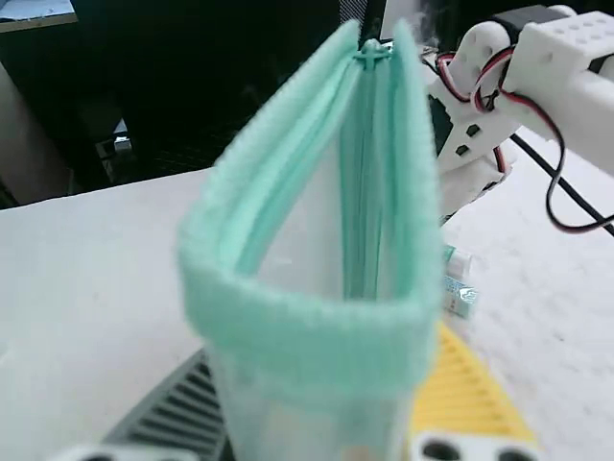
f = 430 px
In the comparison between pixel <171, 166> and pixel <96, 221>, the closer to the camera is pixel <96, 221>.
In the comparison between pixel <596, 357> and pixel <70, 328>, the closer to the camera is pixel <596, 357>.
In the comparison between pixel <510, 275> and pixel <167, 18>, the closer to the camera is pixel <510, 275>.
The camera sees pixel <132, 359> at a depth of 0.296 m.
